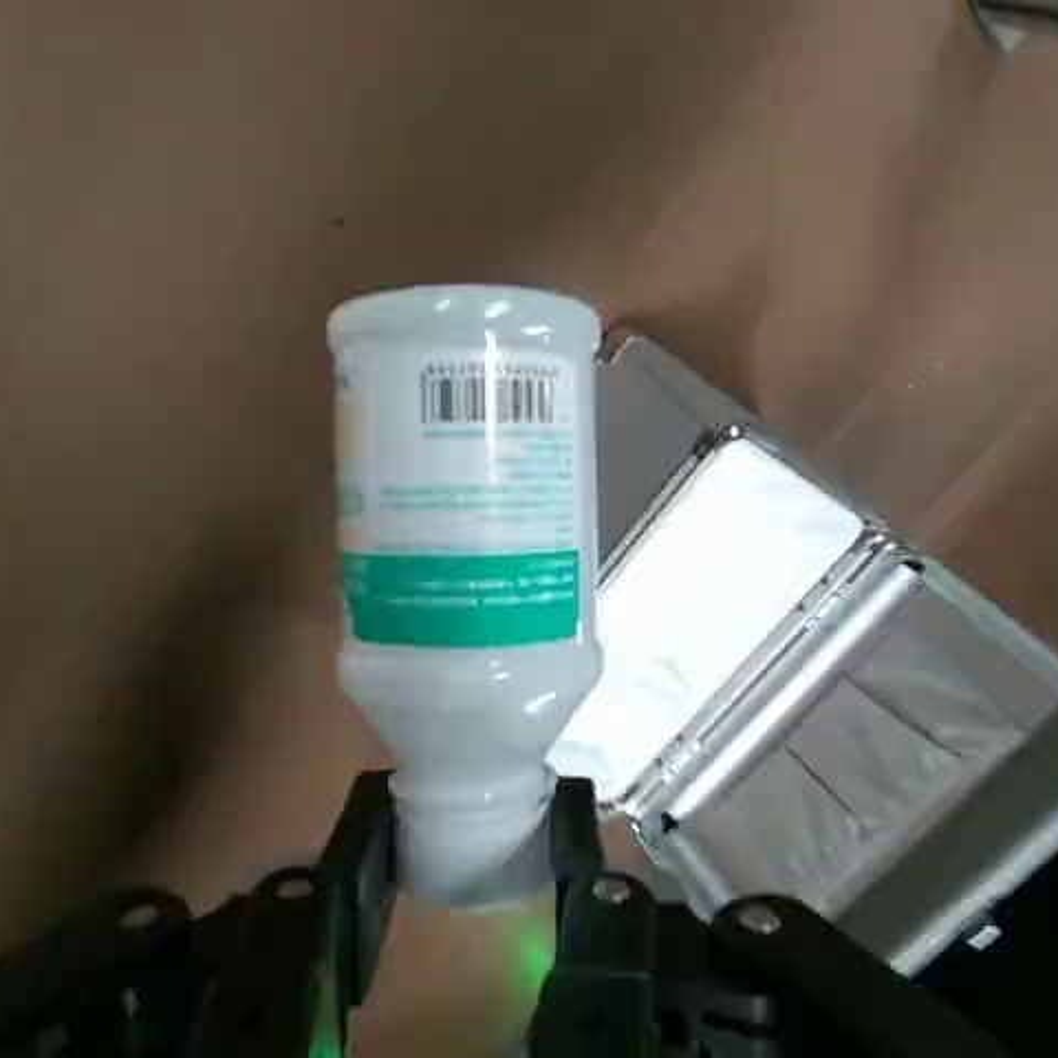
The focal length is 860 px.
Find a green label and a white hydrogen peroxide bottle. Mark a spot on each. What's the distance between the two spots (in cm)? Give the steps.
Green label: pixel (411, 600), depth ≈ 12.6 cm
White hydrogen peroxide bottle: pixel (463, 384), depth ≈ 12.4 cm
Gap in the image plane ≈ 3.2 cm
Depth gap = 12.6 - 12.4 = 0.2 cm
Straight-line distance = √(gap in the image plane² + depth gap²) = √(3.2² + 0.2²) = 3.2 cm
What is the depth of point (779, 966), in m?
0.093
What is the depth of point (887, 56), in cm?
43.8
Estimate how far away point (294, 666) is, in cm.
52.4
